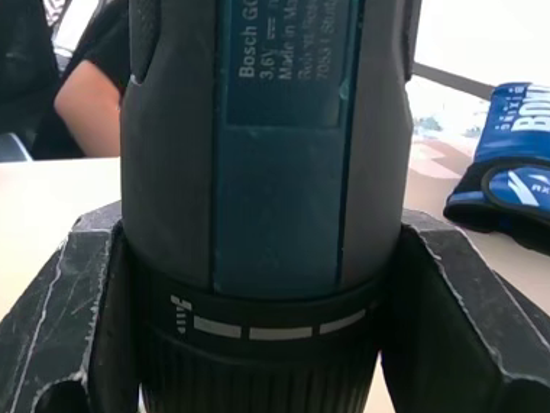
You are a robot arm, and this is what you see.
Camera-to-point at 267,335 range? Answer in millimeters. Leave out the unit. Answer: 71
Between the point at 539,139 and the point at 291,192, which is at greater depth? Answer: point at 539,139
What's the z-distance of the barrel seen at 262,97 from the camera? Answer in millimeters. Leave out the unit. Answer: 61
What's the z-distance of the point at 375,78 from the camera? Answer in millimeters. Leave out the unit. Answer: 63
